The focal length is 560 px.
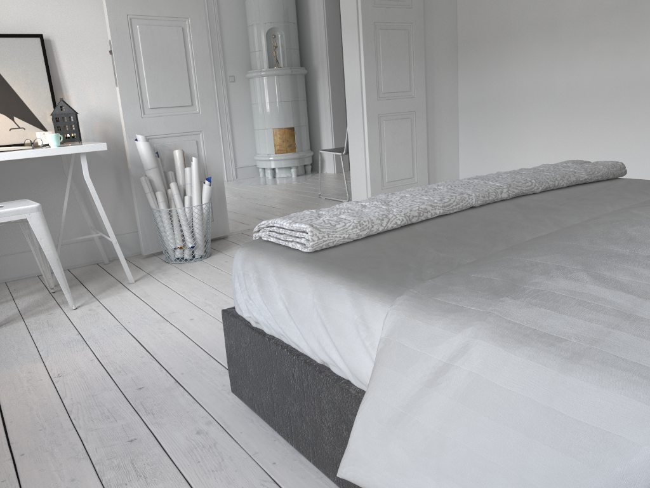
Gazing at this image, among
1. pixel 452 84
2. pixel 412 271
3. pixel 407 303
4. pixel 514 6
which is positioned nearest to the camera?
pixel 407 303

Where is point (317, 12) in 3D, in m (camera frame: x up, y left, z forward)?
(2.82, 0.09, 6.91)

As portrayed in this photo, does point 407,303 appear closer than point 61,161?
Yes

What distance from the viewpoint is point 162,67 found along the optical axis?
3.56 metres

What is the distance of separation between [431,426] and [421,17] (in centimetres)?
450

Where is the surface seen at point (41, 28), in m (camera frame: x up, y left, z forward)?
(1.23, 1.64, 3.25)

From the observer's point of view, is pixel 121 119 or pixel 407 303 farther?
pixel 121 119

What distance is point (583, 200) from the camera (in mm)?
1689

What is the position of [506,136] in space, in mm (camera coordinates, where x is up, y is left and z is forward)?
(909, -1569, 4873)

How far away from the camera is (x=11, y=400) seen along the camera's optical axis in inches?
74.7

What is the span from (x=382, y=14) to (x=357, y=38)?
0.91ft

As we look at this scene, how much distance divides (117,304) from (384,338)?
210 cm

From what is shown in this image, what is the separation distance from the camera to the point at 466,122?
5199mm

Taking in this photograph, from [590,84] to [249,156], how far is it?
4421 millimetres

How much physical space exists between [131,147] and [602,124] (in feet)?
10.9

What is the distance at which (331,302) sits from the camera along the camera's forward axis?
1.20 m

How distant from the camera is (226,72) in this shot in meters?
7.09

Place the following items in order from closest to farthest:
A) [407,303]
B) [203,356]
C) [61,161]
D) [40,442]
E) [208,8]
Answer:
[407,303] → [40,442] → [203,356] → [61,161] → [208,8]

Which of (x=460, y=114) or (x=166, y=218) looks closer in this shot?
(x=166, y=218)

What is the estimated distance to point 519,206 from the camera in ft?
5.40

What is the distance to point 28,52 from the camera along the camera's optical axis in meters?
3.19

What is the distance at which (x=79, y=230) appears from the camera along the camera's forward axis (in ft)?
11.6

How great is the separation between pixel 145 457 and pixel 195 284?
1.56 m
